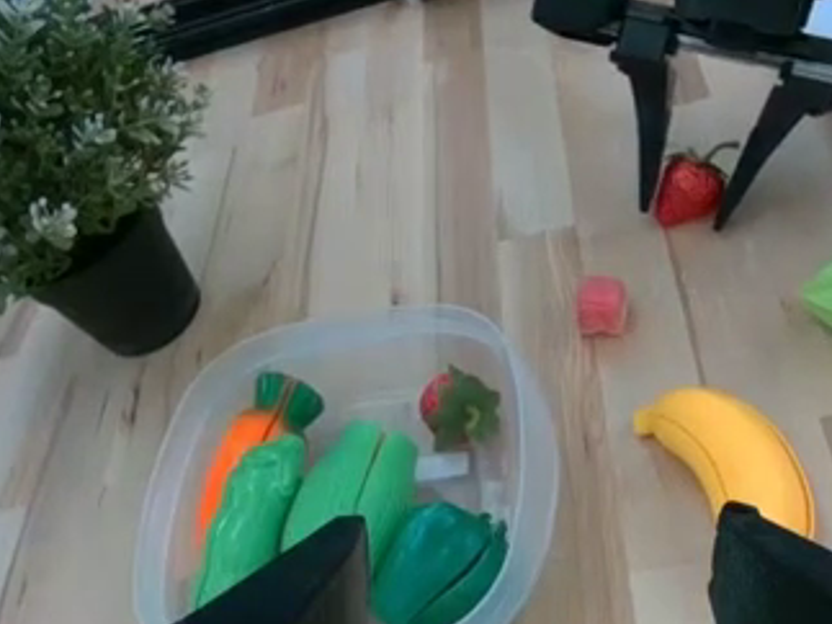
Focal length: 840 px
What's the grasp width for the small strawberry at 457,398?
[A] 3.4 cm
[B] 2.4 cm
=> A
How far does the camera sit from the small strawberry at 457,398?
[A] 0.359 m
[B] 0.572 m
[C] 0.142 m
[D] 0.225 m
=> A
